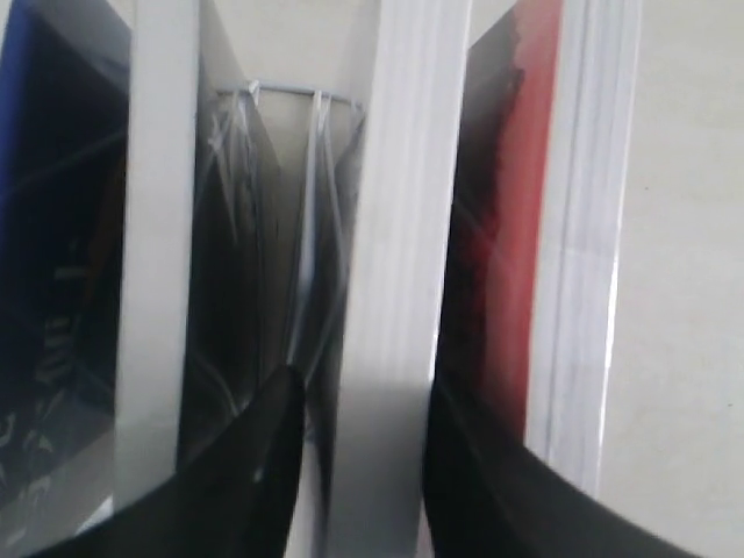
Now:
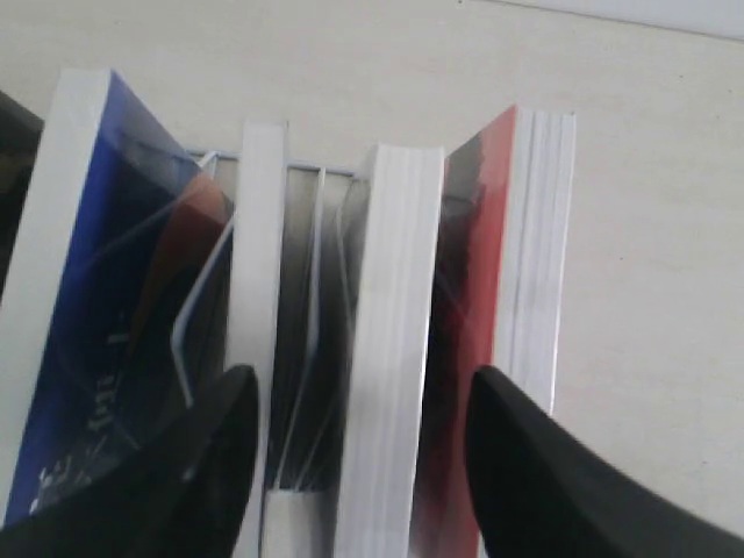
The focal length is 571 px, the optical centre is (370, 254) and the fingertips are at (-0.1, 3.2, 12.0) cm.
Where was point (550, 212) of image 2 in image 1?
[610, 101]
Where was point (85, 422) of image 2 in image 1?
[32, 374]
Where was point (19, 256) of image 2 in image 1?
out of view
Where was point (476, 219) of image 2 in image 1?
[509, 114]
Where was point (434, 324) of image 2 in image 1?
[451, 258]
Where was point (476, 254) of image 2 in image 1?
[509, 160]
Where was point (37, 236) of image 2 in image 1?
out of view
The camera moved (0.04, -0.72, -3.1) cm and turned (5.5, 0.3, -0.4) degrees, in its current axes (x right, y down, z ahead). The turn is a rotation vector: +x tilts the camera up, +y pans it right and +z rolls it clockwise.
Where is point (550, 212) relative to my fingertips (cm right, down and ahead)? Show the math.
Match in image 1: (610, 101)
Lens distortion: small
Without the rotation = (610, 101) rotated by (-5.5, -0.3, 0.4) degrees = (602, 160)
Disparity in x = 602 - 550 = 52 px
Pixels from centre = 602 - 370 = 232 px
Depth = (focal length * move right - pixels from centre * move ahead) / disparity = (571 * 0.04 - 232 * (-3.1)) / 52 = (22.84 - (-719.2)) / 52 = 742.04 / 52 = 14.3 cm
Right of the camera = (x - centre x) * depth / focal length = (550 - 370) * 14.3 / 571 = 4.5 cm
Down from the camera = (y - centre y) * depth / focal length = (212 - 254) * 14.3 / 571 = -1.1 cm
Offset = (right, down, depth) - fingertips = (4.5, -1.1, 14.3) - (-0.1, 3.2, 12.0) = (4.6, -4.3, 2.3) cm
Would closing now pinch that exact spot? no
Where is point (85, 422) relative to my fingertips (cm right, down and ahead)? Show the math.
Match in image 1: (32, 374)
Lens distortion: small
Without the rotation = (32, 374) rotated by (-5.5, -0.3, 0.4) degrees = (18, 431)
Disparity in x = 18 - 85 = -67 px
Pixels from centre = 18 - 370 = -352 px
Depth = (focal length * move right - pixels from centre * move ahead) / disparity = (571 * 0.04 - (-352) * (-3.1)) / (-67) = (22.84 - 1091.2) / (-67) = -1068.36 / (-67) = 15.9 cm
Right of the camera = (x - centre x) * depth / focal length = (85 - 370) * 15.9 / 571 = -7.9 cm
Down from the camera = (y - centre y) * depth / focal length = (422 - 254) * 15.9 / 571 = 4.7 cm
Offset = (right, down, depth) - fingertips = (-7.9, 4.7, 15.9) - (-0.1, 3.2, 12.0) = (-7.8, 1.5, 3.9) cm
Would closing now pinch that exact spot? no
